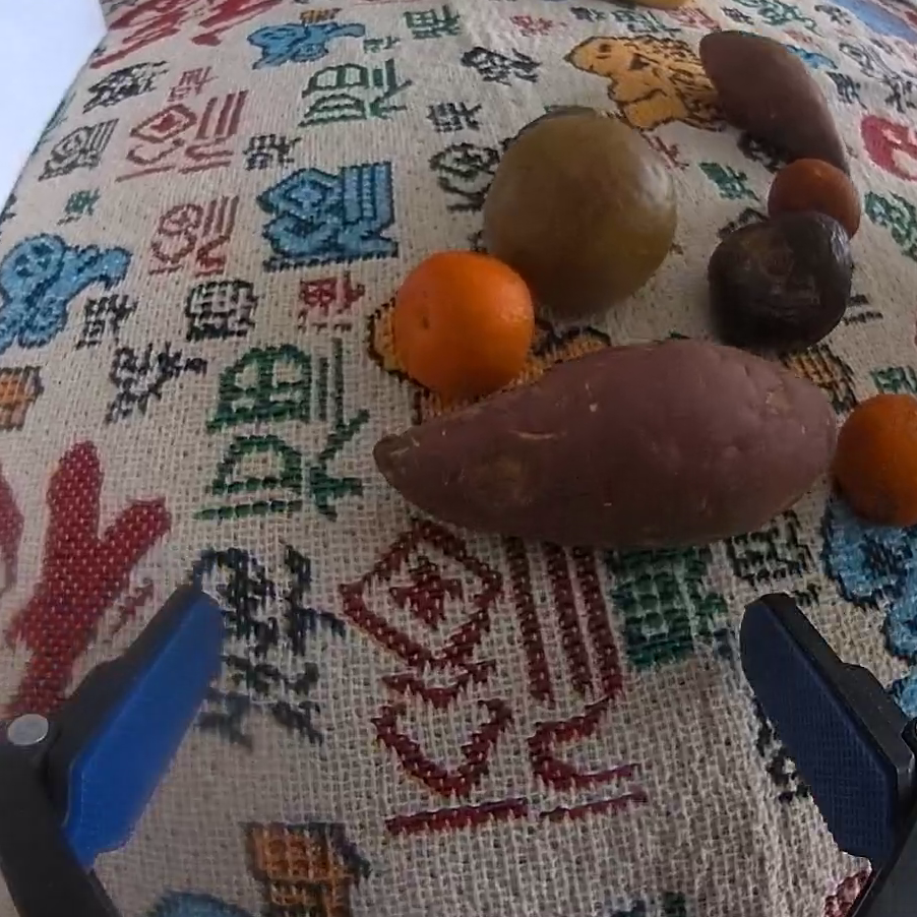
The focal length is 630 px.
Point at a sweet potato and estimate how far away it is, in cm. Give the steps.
Location: (675, 443)
Opposite edges: (594, 353), (619, 547)
Apparent size = sqrt((619 - 594)^2 + (547 - 353)^2) = 196 px
Real size: about 3.6 cm
Depth = focal length * real size / apparent size = 630 * 3.6 / 196 = 11.6 cm
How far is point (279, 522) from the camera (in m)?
0.132
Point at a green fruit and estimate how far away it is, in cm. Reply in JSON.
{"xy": [578, 200], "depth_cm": 13.6}
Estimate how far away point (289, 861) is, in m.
0.093
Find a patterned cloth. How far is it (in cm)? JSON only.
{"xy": [488, 783], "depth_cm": 10.3}
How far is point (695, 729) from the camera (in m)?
0.107
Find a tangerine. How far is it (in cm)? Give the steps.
Location: (461, 319)
Opposite edges: (390, 325), (534, 325)
Apparent size = 534 - 390 = 144 px
Real size: about 3.2 cm
Depth = focal length * real size / apparent size = 630 * 3.2 / 144 = 14.0 cm
